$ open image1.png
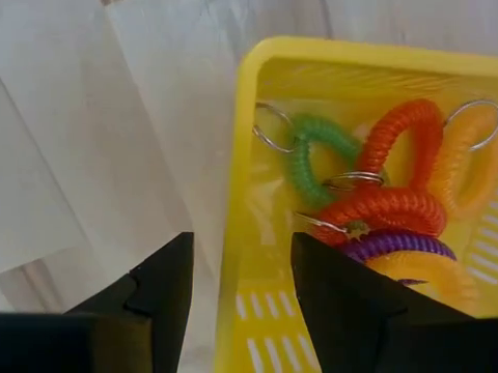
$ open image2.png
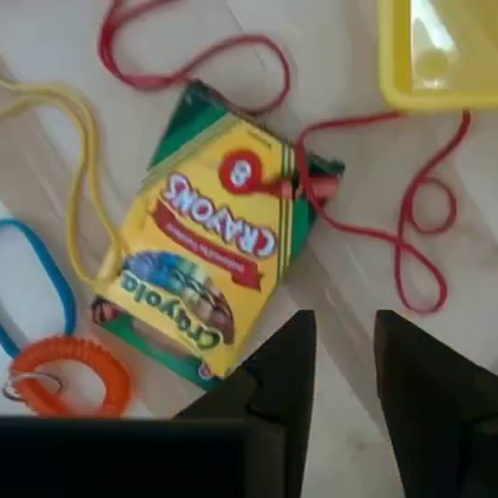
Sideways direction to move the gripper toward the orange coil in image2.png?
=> Left.
